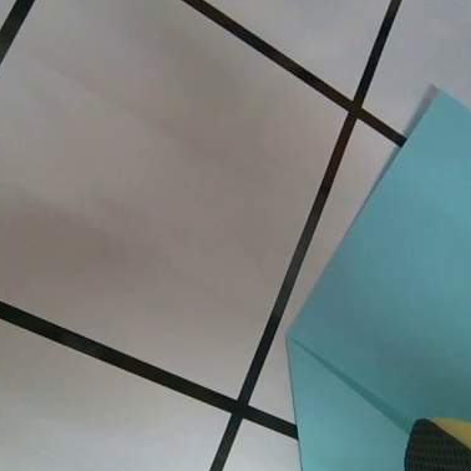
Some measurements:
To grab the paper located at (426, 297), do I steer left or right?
To bring the tool in line with the paper located at (426, 297), nudge it right.
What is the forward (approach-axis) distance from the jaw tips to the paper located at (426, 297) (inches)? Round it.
The forward distance from the fingertips along the tool axis to the paper located at (426, 297) is 3 inches.
